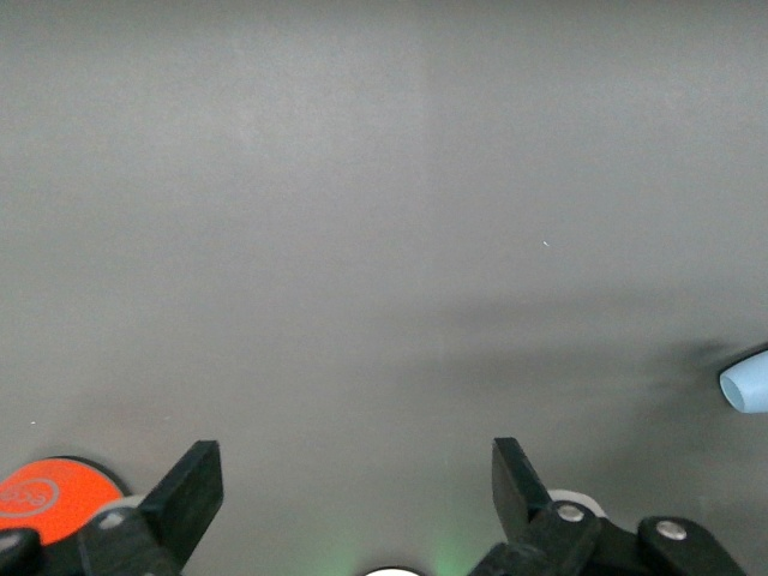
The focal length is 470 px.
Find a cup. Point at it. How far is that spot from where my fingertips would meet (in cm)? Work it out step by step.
Where the fingertips would meet: pixel (358, 469), depth ≈ 16.4 cm
Cup: pixel (745, 385), depth ≈ 56.4 cm
Forward = object depth − fingertip depth = 56.4 − 16.4 = 40.0 cm
Right of the fingertips ≈ 44.9 cm
Down from the fingertips ≈ 5.1 cm
Straight-line distance = √(forward² + right² + down²) = √(40.0² + 44.9² + 5.1²) = 60.3 cm
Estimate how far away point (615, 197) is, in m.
0.562
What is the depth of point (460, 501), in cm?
64.7
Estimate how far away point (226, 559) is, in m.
0.670
